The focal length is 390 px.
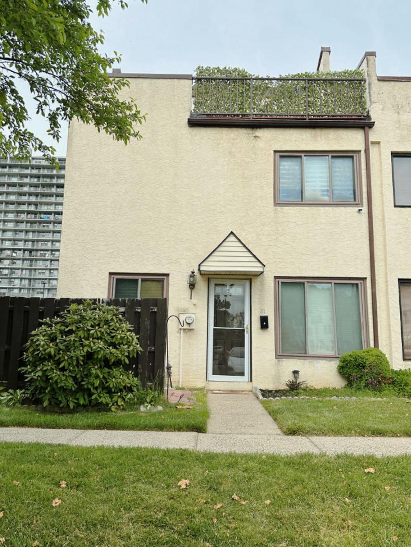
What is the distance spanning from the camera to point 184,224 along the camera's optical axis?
9047 mm

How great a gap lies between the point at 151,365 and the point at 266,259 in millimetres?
3898

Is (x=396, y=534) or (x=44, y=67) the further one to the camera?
(x=44, y=67)

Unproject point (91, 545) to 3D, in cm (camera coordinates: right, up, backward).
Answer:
(-69, -166, -240)

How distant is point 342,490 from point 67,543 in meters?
2.07

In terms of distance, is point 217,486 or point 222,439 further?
point 222,439

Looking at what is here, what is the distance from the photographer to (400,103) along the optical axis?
9.34 metres

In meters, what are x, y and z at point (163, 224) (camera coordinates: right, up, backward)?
(-1.00, 1.16, -9.06)

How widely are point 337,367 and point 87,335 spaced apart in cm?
546

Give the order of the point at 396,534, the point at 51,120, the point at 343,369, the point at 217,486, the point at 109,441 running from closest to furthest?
1. the point at 396,534
2. the point at 217,486
3. the point at 109,441
4. the point at 51,120
5. the point at 343,369

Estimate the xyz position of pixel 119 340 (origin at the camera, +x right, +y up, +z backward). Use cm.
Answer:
(-130, -102, -589)

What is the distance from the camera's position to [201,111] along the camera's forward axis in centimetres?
950

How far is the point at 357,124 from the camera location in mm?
9204

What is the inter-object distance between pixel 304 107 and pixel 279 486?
28.9ft

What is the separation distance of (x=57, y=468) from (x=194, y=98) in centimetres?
874

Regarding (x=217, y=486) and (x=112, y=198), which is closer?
(x=217, y=486)

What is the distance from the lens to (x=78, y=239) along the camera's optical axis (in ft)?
29.7

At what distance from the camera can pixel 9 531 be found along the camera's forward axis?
2.49 metres

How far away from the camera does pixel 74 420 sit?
204 inches

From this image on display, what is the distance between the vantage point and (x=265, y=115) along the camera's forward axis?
9465 mm

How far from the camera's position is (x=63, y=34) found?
3568 mm

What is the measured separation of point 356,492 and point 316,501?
393 mm

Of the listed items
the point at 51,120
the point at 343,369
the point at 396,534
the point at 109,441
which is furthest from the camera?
the point at 343,369
